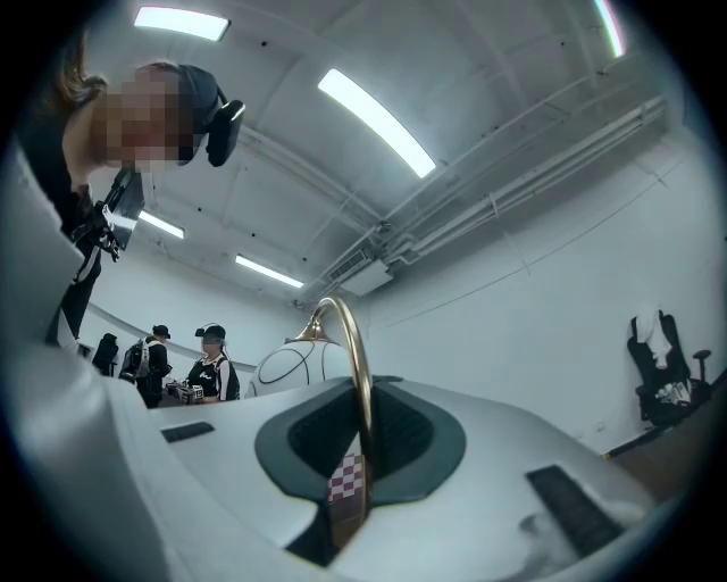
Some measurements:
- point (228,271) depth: 10 feet
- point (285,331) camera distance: 12 feet
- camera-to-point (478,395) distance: 5 feet
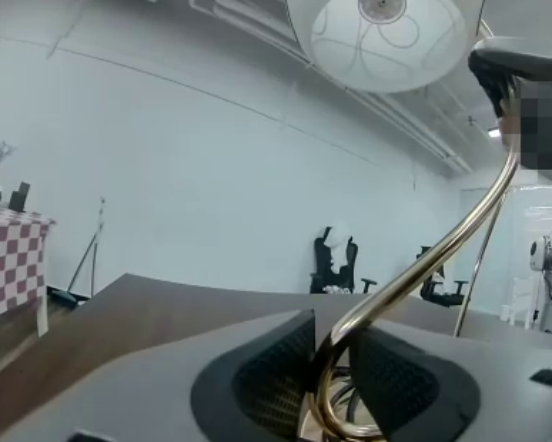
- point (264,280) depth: 7 feet
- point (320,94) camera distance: 8 feet
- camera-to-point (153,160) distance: 6 feet
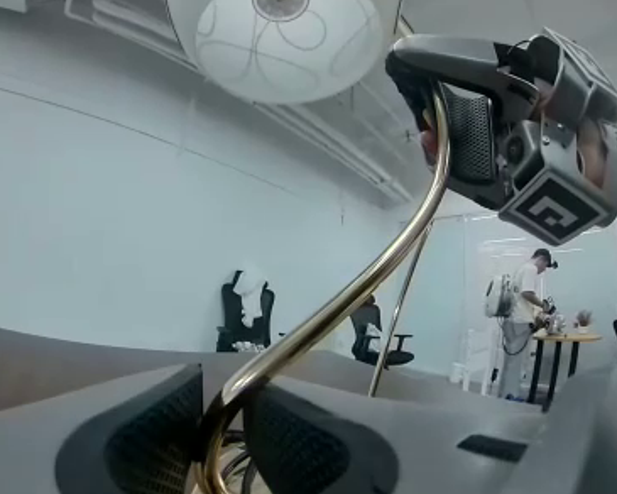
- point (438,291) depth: 13 feet
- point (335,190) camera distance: 12 feet
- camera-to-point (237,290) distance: 7 feet
